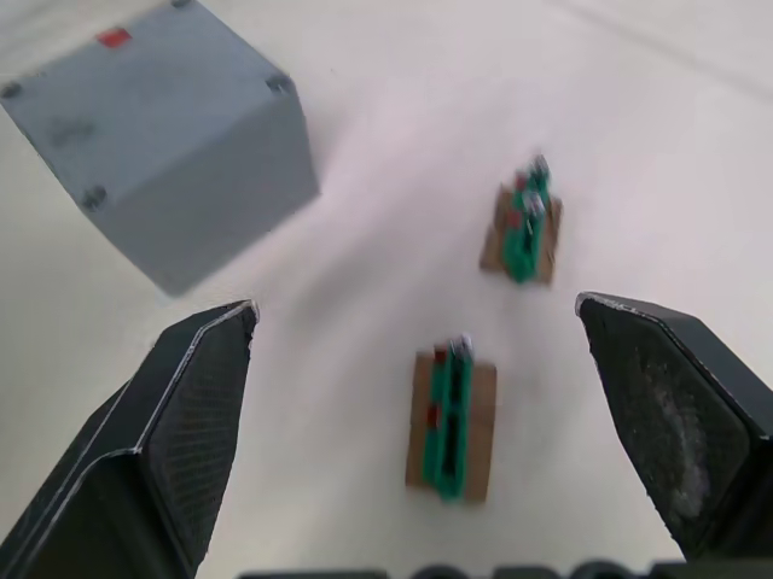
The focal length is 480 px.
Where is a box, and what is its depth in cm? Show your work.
Location: (167, 127)
Opposite edges: (76, 203), (267, 62)
Size in the image = √((267 − 76)² + (203 − 62)²) = 237 px
Physical size ≈ 7.1 cm
Depth = focal length × physical size / size in the image = 480 × 7.1 / 237 = 14.4 cm
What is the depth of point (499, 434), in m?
0.15
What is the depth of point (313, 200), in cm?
19.8
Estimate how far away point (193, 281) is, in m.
0.18
